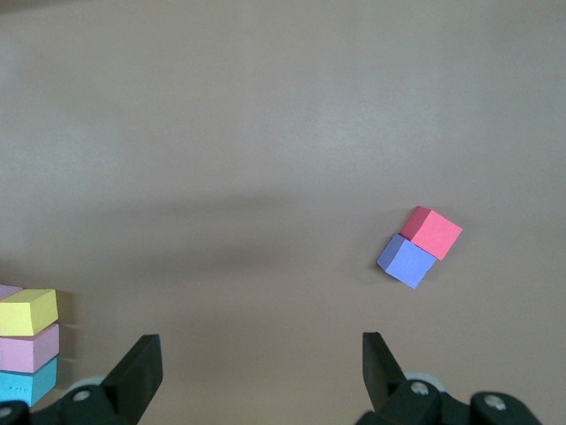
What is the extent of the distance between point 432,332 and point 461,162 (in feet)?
1.003

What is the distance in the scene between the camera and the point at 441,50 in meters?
0.548

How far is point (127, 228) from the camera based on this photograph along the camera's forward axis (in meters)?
0.615

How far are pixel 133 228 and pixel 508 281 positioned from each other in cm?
67.1

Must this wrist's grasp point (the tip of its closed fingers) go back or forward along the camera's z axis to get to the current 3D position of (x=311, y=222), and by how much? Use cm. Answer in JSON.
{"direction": "forward", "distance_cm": 43.4}

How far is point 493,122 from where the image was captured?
561 millimetres

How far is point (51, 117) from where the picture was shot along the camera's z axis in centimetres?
59.2

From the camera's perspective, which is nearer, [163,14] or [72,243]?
[163,14]

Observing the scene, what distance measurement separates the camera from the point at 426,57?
0.551m

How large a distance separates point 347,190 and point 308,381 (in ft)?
1.193

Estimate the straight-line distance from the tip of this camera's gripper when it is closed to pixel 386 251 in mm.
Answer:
455

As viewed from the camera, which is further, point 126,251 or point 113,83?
point 126,251

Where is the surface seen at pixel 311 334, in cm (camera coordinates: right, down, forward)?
(4.9, 22.1, 62.7)

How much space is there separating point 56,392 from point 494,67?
996mm

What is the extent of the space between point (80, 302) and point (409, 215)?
0.626 meters

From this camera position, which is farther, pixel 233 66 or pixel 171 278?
pixel 171 278

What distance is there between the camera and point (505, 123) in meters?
0.560

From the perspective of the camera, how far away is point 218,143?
0.586 metres

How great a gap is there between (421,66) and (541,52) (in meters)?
0.189

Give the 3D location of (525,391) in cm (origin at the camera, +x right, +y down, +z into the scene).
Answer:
(44.3, 32.7, 62.4)

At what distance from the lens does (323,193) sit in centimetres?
59.0

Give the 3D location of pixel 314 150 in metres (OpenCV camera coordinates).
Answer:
(0.049, -0.108, 0.580)

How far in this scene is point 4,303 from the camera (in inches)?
22.60

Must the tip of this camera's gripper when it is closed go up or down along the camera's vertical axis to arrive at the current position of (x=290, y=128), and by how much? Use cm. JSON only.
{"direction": "up", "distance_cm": 20.3}

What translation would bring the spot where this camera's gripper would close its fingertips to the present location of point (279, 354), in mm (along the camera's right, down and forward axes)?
(1, 202, 472)
